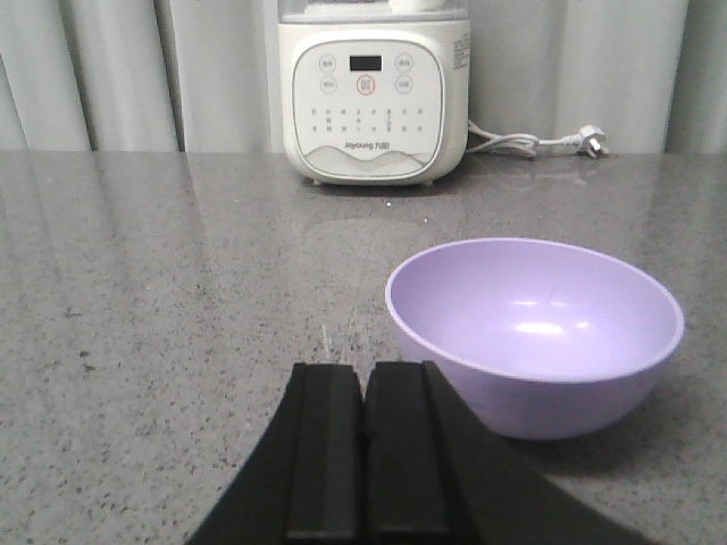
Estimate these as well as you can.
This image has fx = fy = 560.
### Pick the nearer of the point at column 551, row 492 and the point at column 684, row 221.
the point at column 551, row 492

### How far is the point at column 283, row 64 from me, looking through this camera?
56.8 centimeters

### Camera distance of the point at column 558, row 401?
21.9 centimeters

